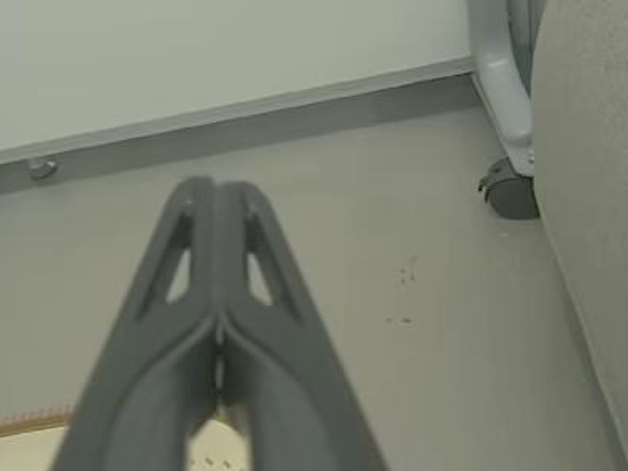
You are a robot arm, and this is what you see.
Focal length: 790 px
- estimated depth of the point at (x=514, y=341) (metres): 0.69
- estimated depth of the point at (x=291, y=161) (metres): 0.93
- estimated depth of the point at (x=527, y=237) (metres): 0.77
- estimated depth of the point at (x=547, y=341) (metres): 0.68
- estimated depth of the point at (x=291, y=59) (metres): 0.88
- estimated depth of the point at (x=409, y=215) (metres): 0.82
